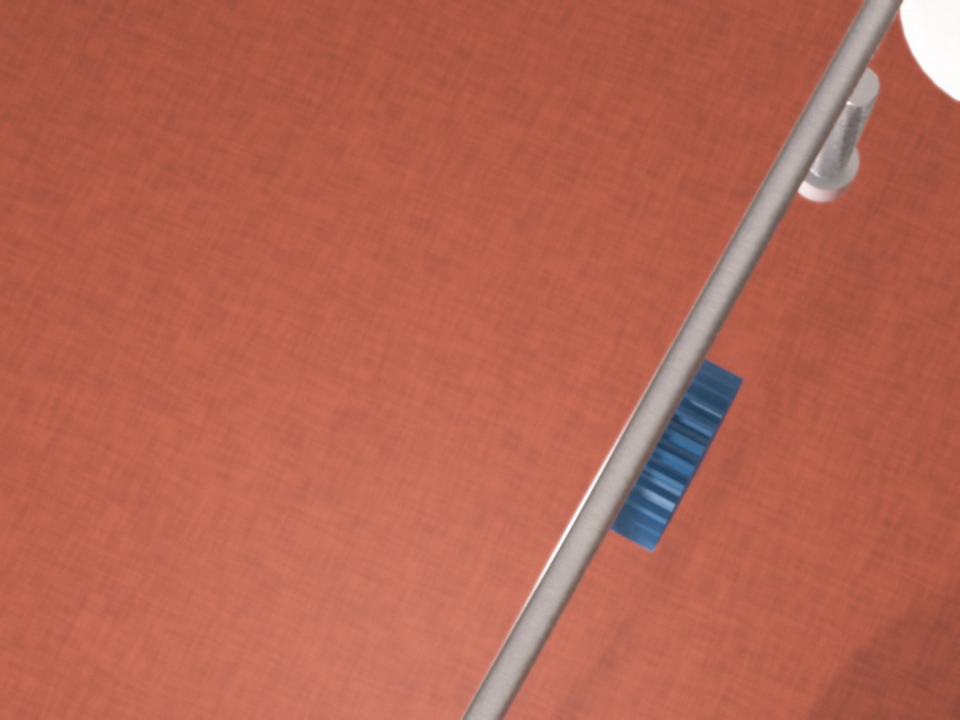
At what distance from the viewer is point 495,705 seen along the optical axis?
1.981 ft

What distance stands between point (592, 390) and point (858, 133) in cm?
36.0

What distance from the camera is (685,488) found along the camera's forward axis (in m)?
0.653

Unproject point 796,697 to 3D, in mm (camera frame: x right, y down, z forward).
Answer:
(125, 133, 1033)

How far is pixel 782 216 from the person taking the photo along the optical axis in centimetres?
63.8

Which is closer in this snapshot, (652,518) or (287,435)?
(652,518)

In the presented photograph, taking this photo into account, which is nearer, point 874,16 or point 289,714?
point 874,16

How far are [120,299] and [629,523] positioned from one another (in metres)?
0.467

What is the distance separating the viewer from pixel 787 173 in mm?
638

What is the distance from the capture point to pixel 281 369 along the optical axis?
106.6 centimetres

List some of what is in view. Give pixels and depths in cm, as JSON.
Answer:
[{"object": "gear", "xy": [677, 456], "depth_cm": 63.5}]

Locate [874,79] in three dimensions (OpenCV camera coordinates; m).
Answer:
(0.104, -0.074, 0.693)

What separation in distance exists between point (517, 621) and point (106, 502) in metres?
0.467

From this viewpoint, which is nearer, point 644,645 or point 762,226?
point 762,226

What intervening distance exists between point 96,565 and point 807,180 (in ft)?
1.334

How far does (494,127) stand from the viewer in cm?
109.4

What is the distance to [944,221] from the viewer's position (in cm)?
108.5

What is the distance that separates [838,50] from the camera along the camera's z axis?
2.129 feet
